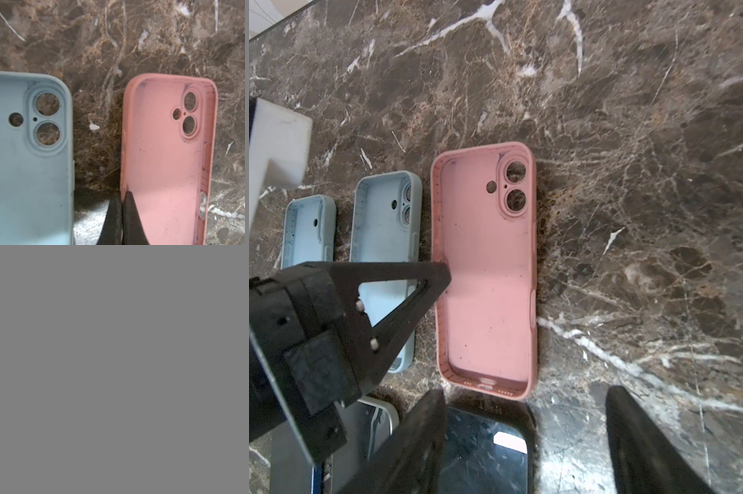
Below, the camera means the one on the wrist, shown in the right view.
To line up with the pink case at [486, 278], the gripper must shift left.
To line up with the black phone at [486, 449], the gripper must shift left.
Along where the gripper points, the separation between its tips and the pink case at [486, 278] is 4 inches.
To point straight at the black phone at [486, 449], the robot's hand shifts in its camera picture down.
